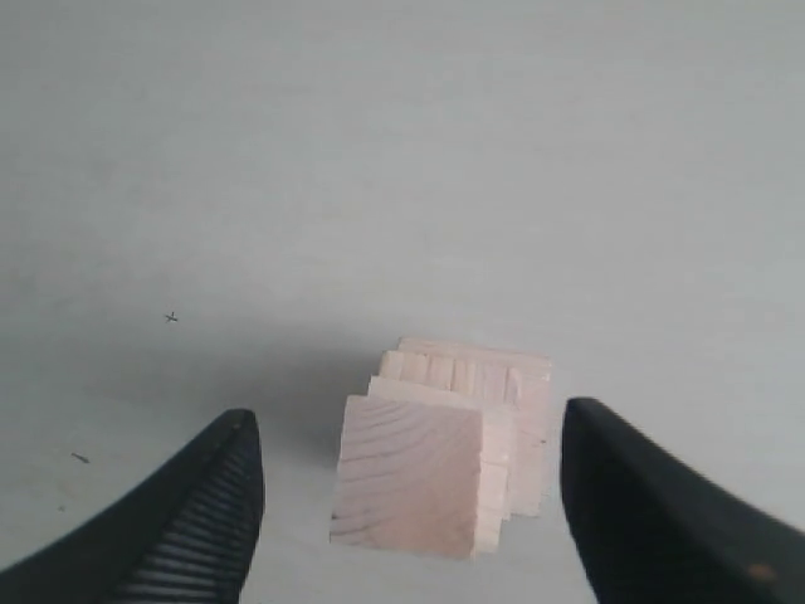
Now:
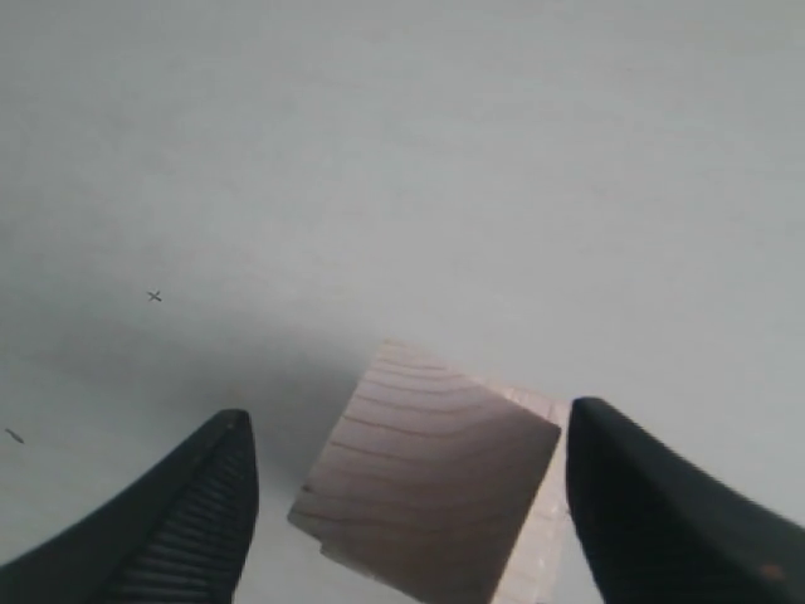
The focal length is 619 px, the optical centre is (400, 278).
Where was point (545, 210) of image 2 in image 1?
[498, 178]
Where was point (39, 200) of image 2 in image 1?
[49, 250]
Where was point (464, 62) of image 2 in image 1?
[404, 48]
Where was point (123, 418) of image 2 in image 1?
[168, 427]
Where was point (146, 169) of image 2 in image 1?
[137, 204]
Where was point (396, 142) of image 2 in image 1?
[355, 138]
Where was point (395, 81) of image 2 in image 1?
[344, 79]
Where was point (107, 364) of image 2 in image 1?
[144, 384]
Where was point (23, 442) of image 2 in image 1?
[88, 462]
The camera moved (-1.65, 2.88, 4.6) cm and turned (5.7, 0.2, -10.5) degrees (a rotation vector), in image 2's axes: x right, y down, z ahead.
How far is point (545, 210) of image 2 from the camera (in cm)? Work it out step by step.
Same point in image 1: (498, 178)
Lens distortion: small
With the camera's turn undone = (498, 178) rotated by (-5.7, -0.2, 10.5) degrees = (506, 259)
Disparity in y = 259 - 210 = 49 px
Pixels from centre = 259 - 278 = -19 px
Depth = (focal length · move down - pixels from centre · move ahead) / disparity = (619 · 2.88 - (-19) · 4.6) / 49 = (1782.72 - (-87.4)) / 49 = 1870.12 / 49 = 38.2 cm
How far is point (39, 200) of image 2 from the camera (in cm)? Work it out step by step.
Same point in image 1: (49, 250)
Lens distortion: small
With the camera's turn undone = (49, 250) rotated by (-5.7, -0.2, 10.5) degrees = (53, 248)
Disparity in y = 248 - 200 = 48 px
Pixels from centre = 248 - 278 = -30 px
Depth = (focal length · move down - pixels from centre · move ahead) / disparity = (619 · 2.88 - (-30) · 4.6) / 48 = (1782.72 - (-138)) / 48 = 1920.72 / 48 = 40.0 cm
